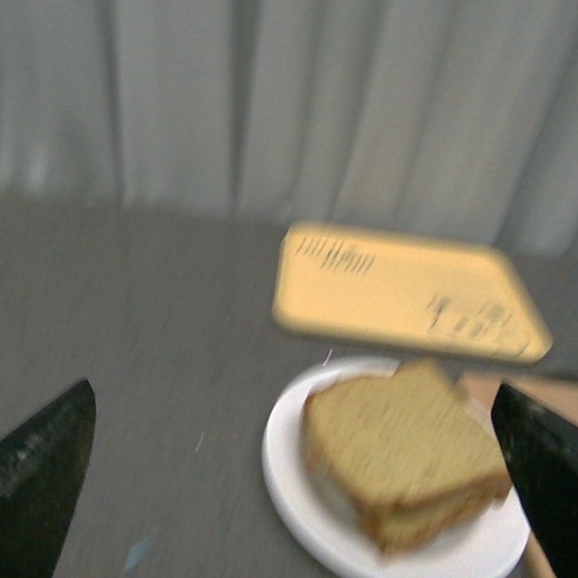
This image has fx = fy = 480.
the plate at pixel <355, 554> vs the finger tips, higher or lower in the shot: lower
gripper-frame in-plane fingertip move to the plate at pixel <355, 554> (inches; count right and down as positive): [3, 9]
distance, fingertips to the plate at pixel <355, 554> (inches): 11
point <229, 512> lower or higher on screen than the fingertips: lower
